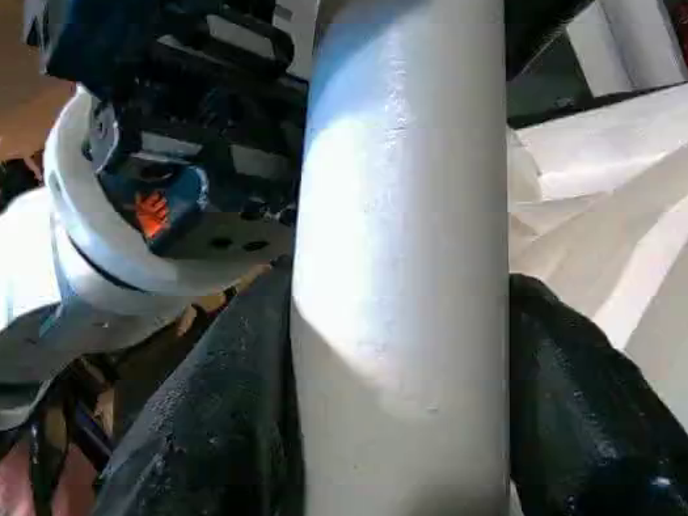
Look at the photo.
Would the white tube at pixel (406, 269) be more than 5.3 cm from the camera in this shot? Yes.
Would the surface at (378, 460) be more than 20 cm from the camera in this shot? No.
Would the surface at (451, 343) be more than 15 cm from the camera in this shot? No.
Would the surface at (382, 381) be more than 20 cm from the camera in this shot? No.
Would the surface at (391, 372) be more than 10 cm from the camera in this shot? No.
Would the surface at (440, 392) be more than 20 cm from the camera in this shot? No.
